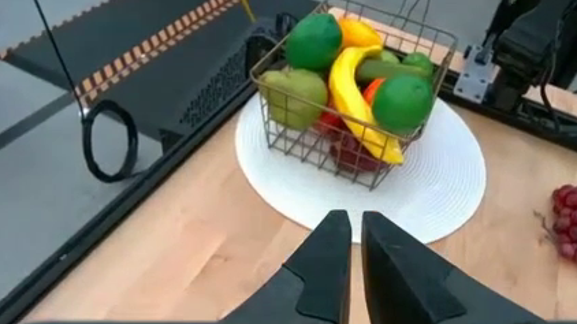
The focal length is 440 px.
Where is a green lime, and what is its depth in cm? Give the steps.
Position in the image: (404, 96)
Edge pixels: (391, 132), (413, 76)
Size in the image = √((413 - 391)² + (132 - 76)²) = 60 px
Actual size ≈ 6.6 cm
Distance = focal length × actual size / size in the image = 440 × 6.6 / 60 = 48.4 cm
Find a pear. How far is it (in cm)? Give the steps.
Position in the image: (294, 114)
Edge pixels: (292, 69), (298, 129)
Size in the image = √((298 - 292)² + (129 - 69)²) = 60 px
Actual size ≈ 7.6 cm
Distance = focal length × actual size / size in the image = 440 × 7.6 / 60 = 55.7 cm
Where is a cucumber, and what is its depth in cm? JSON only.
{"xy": [376, 69], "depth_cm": 62.5}
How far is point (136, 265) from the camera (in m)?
0.476
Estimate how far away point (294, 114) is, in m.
0.561
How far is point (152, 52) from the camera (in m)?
2.202
